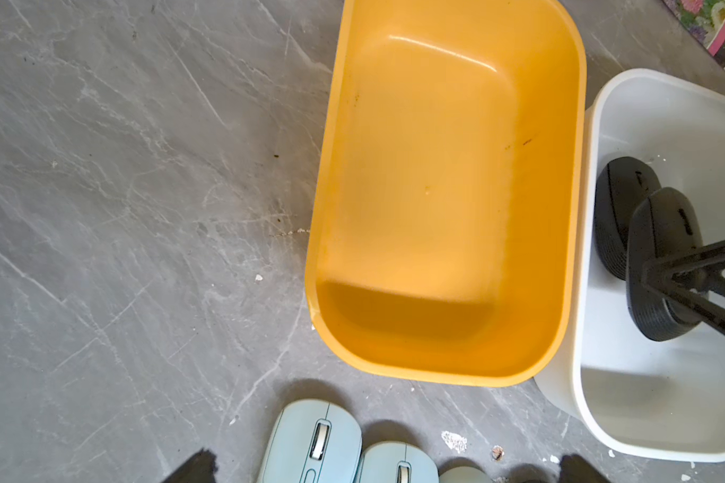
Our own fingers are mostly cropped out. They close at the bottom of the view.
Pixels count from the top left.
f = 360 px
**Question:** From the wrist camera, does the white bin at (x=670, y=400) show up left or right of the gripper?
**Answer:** My answer: right.

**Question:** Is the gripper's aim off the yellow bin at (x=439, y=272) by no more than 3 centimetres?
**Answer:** no

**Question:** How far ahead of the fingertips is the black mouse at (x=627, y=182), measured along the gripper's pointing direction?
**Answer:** Around 22.0 centimetres to go.

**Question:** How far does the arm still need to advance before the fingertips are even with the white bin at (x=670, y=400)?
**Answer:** The white bin at (x=670, y=400) is 15.4 centimetres ahead.

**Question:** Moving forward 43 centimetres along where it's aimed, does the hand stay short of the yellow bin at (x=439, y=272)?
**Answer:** no

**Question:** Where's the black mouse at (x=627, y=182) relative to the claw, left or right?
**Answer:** Pretty sure it's right.

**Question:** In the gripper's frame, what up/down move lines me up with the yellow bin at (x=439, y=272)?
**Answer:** The gripper's vertical error to the yellow bin at (x=439, y=272), expressed in its own frame, is 3.4 centimetres down.

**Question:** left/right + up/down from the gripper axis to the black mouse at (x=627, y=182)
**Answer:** The gripper should go 19.6 centimetres right and 2.1 centimetres up.

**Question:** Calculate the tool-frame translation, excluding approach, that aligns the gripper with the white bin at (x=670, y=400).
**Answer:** The alignment correction needed for the white bin at (x=670, y=400) in the gripper's frame is 23.7 centimetres right and 13.2 centimetres down.

